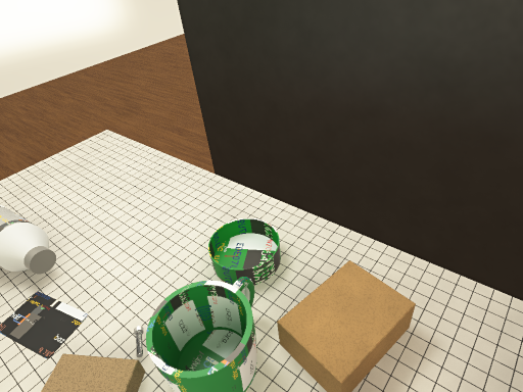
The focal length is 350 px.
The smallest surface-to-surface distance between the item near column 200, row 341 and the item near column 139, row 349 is 3.2 centimeters.
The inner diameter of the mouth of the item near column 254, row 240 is 8.0 centimeters.
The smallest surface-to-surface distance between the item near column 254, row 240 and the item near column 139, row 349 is 9.4 centimeters.
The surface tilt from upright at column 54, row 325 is 90 deg.
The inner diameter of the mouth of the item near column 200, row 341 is 7.6 centimeters.
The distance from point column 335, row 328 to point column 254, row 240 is 16.9 centimeters.
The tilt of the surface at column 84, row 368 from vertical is 90 deg.
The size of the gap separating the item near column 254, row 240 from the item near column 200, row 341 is 2.8 centimeters.
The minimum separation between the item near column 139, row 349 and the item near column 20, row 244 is 14.8 centimeters.
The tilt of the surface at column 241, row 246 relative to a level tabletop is 0 deg.
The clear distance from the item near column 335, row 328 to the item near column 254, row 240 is 6.6 centimeters.
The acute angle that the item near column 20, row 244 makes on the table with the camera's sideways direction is 33 deg.
